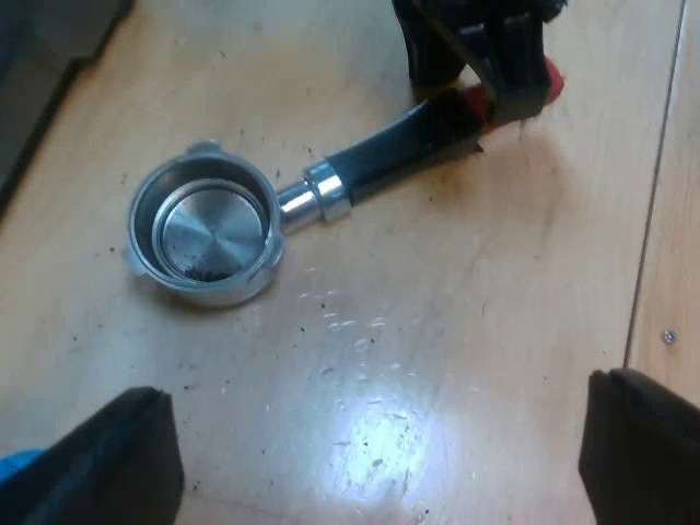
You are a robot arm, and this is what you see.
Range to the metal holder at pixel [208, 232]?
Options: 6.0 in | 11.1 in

11.1 in

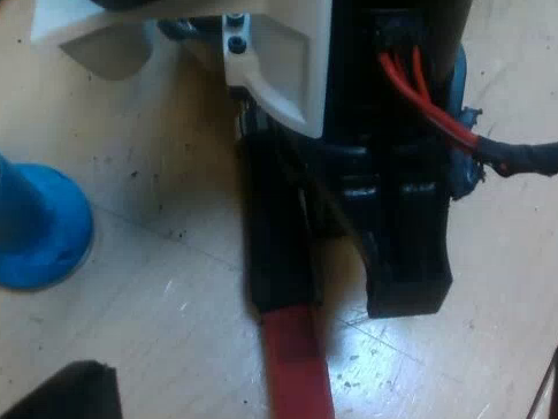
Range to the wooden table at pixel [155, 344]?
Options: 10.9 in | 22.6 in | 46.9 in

10.9 in

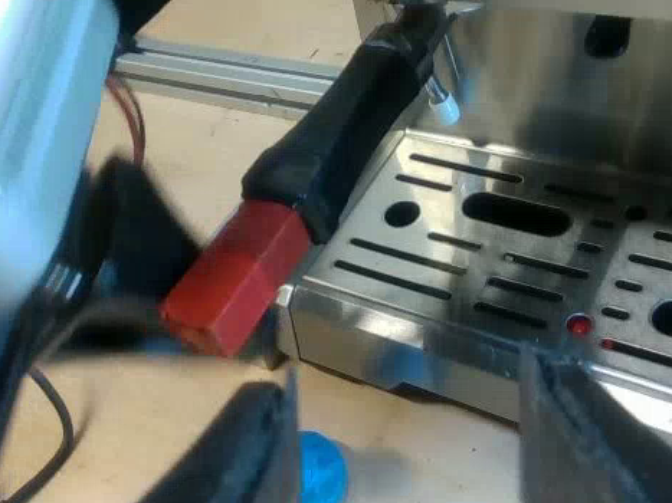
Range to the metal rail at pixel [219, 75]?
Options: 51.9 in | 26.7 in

26.7 in

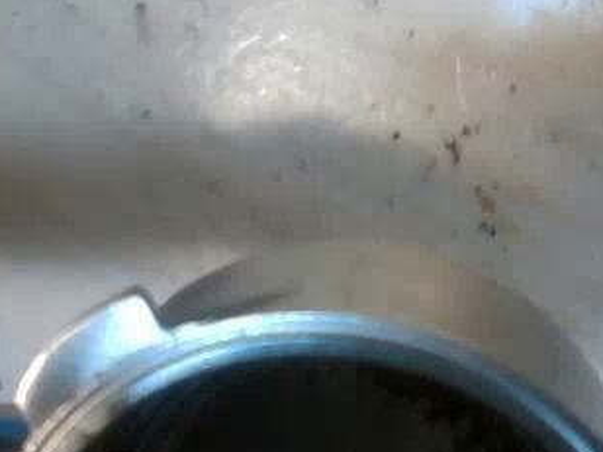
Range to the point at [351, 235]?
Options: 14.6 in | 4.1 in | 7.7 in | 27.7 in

7.7 in

